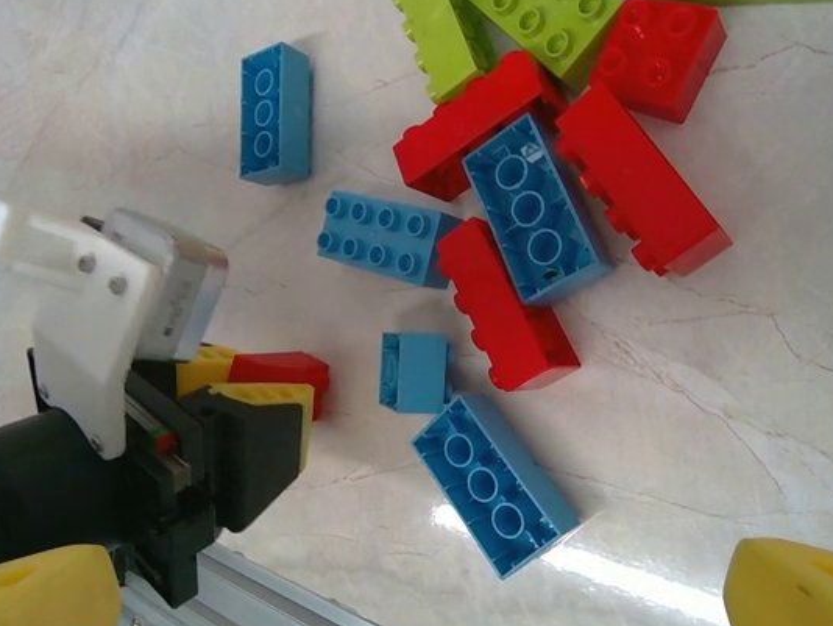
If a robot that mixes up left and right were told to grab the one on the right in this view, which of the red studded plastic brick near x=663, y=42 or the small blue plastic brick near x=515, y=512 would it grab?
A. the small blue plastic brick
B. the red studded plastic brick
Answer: A
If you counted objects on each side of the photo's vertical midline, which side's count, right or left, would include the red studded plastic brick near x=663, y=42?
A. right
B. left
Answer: A
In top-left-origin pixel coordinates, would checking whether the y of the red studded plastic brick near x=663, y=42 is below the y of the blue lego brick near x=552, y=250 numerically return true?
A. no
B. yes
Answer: B
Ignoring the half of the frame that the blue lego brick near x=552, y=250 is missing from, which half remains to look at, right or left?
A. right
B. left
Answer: A
